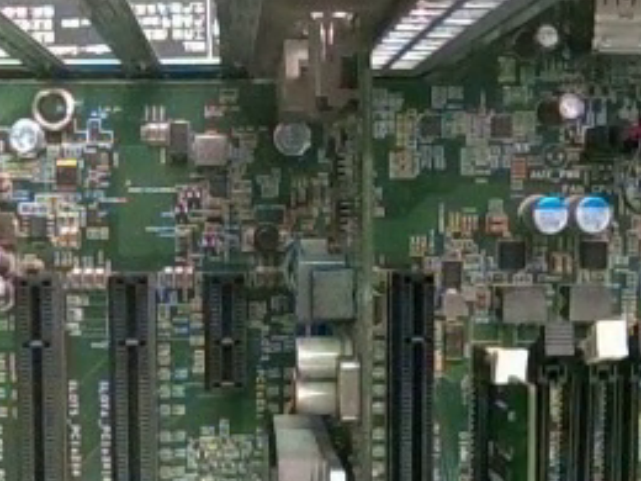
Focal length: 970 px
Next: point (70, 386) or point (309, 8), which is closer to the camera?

Of point (70, 386) and point (309, 8), the camera is closer to point (309, 8).

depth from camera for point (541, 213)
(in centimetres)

Looking through the camera, point (541, 213) is about 21.8 cm away.

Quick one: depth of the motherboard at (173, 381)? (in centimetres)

The image puts the motherboard at (173, 381) at a depth of 21.5 cm.

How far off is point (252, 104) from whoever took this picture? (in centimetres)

The distance from the camera to point (252, 104) comes out to 21.6 cm.

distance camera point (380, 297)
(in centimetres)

Point (380, 297) sits 21.7 cm from the camera.

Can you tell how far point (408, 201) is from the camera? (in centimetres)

Point (408, 201) has a depth from the camera of 21.9 cm.

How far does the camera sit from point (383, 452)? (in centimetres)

The distance from the camera to point (383, 452) comes out to 21.9 cm.

